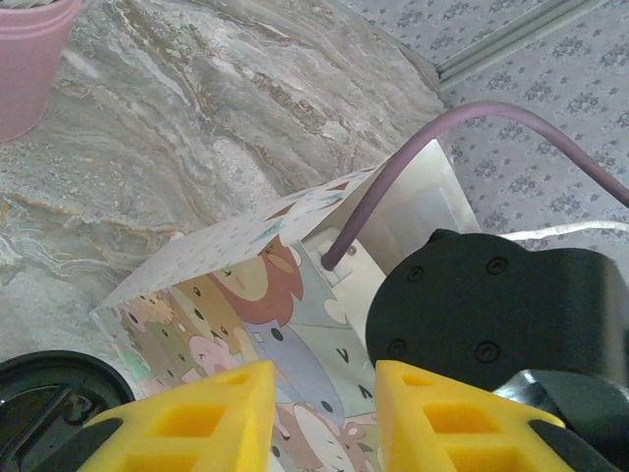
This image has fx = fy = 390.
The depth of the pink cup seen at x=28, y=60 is 22 cm.
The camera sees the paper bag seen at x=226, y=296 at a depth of 18 cm.
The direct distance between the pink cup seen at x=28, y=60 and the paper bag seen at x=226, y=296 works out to 18 cm.
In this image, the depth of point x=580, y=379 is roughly 9 cm.
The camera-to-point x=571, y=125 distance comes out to 71 cm.
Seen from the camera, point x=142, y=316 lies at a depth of 25 cm.
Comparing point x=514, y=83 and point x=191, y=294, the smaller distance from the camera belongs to point x=191, y=294.
